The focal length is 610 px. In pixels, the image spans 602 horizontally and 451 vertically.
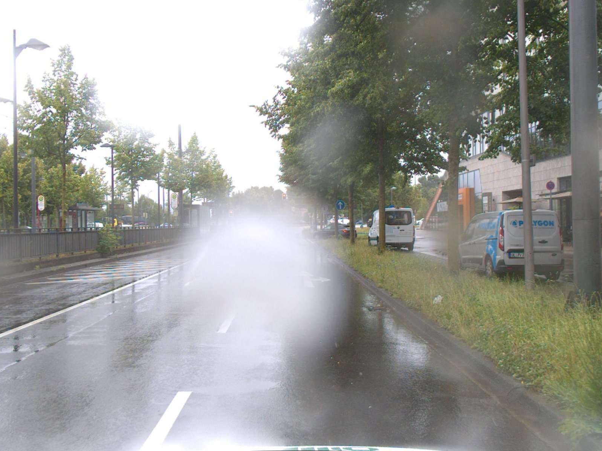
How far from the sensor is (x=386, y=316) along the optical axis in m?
13.9

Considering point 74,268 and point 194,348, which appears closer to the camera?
point 194,348

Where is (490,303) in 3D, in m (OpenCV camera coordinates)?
(2.62, 1.03, 8.45)

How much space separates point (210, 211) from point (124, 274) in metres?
43.1

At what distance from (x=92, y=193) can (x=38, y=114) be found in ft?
130

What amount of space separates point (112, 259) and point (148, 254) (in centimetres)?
546

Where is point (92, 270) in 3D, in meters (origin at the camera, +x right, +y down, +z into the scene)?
(-6.97, 1.42, 20.30)

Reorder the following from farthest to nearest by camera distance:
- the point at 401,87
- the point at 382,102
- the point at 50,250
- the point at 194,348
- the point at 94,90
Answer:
the point at 94,90 > the point at 382,102 > the point at 50,250 > the point at 401,87 > the point at 194,348

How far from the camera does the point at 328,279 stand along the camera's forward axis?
38.1 metres

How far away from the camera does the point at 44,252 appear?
19191mm

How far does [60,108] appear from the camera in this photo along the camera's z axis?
21.0 metres

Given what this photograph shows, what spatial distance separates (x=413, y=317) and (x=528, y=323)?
9.84 feet

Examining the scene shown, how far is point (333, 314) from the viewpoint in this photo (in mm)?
38041

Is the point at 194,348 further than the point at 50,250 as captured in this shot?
No

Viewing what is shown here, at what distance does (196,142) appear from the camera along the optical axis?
52423 mm

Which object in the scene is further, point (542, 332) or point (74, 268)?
point (74, 268)

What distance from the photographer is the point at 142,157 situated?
31.7 m

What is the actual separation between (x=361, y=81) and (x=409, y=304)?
5.96 metres

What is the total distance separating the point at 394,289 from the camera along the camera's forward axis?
41.2ft

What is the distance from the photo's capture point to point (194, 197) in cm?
6196

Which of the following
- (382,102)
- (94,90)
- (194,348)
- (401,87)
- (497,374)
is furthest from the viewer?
(94,90)

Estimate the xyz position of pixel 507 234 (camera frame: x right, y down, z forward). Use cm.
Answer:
(522, 21, 1538)

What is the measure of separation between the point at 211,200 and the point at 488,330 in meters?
57.4
